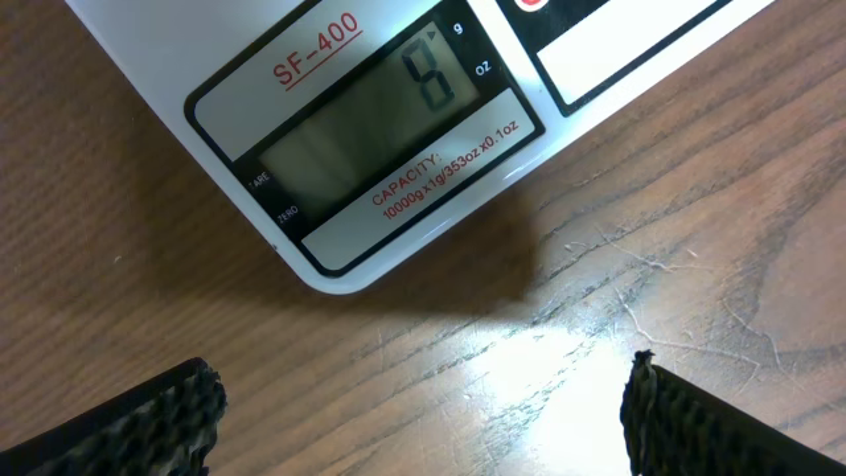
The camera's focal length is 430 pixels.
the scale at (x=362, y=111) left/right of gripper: left
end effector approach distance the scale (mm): 34
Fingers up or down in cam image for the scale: up
